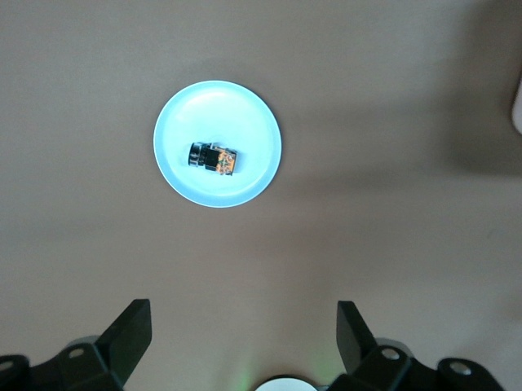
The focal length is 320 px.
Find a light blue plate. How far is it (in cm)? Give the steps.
Location: (222, 113)
Edge pixels: (153, 144), (280, 144)
Span in the image = 280 − 153 = 127 px
Real span ≈ 18.6 cm
Distance from the camera = focal length × real span / span in the image = 320 × 18.6 / 127 = 46.9 cm
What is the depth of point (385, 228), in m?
0.53
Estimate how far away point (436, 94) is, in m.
0.46
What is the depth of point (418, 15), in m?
0.42
